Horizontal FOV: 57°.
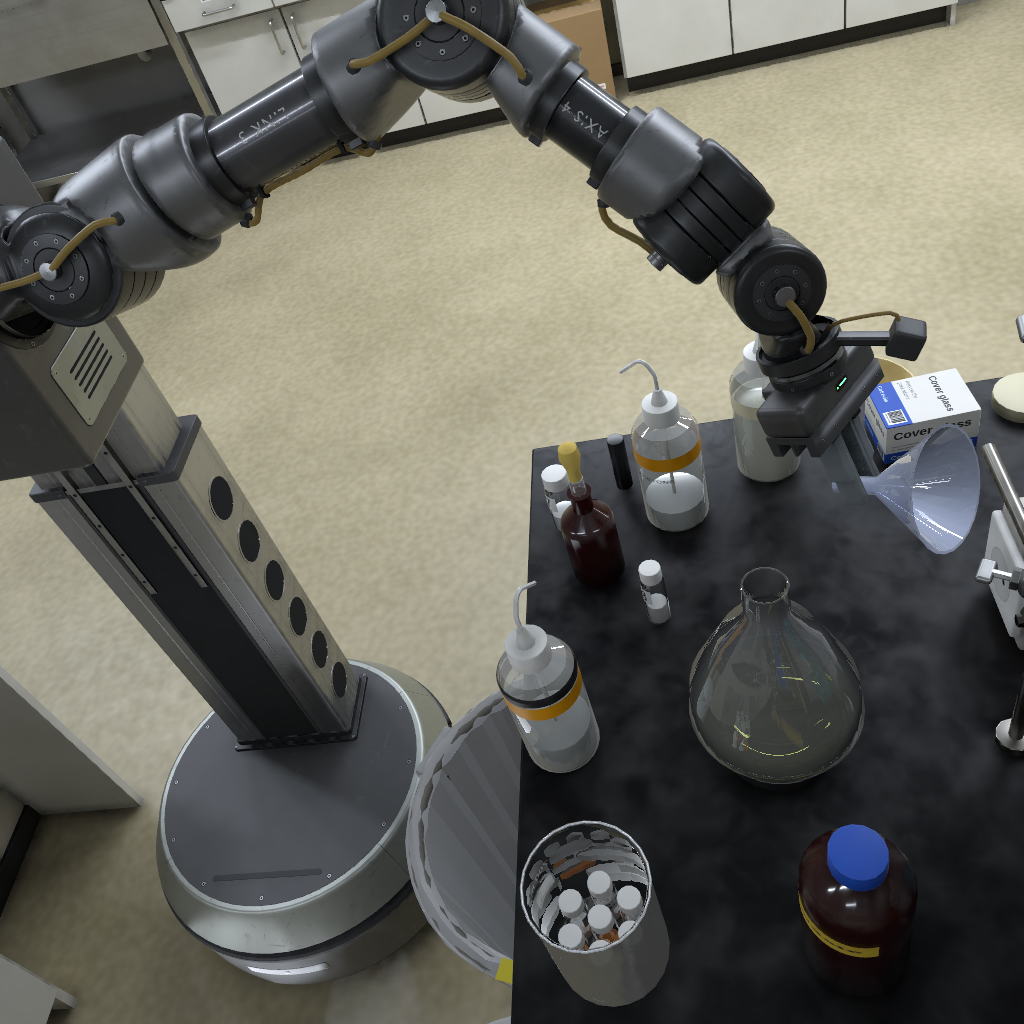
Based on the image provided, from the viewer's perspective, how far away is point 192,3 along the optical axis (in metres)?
3.52

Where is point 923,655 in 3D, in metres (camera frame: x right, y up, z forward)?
(0.388, -0.135, 0.895)

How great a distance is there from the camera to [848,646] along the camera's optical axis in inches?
36.24

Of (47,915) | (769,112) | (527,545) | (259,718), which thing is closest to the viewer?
(259,718)

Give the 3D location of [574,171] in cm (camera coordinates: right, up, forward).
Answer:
(22.8, 124.1, 345.6)

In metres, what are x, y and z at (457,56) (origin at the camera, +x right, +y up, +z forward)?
(-0.039, 0.327, 0.681)

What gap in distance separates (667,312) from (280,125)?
210.1cm

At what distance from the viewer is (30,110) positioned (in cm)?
454.8

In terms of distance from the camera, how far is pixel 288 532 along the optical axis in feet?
8.07

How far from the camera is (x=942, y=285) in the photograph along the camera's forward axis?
8.251 ft

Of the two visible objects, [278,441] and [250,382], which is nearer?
[278,441]

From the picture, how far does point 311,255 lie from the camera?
3496 millimetres

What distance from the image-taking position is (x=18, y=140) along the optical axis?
4.66 m

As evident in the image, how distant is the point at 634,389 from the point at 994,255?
1.04 m

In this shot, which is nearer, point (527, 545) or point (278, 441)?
point (527, 545)

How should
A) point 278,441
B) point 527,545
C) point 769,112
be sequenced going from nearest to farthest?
point 527,545
point 278,441
point 769,112

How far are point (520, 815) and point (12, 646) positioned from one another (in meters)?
2.00

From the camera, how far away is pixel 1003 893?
2.421ft

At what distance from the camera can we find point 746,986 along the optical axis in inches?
28.99

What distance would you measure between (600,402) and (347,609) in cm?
86.3

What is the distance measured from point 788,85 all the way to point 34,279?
3.38m

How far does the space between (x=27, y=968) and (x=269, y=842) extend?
0.65 metres

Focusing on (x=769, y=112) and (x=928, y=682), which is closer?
(x=928, y=682)
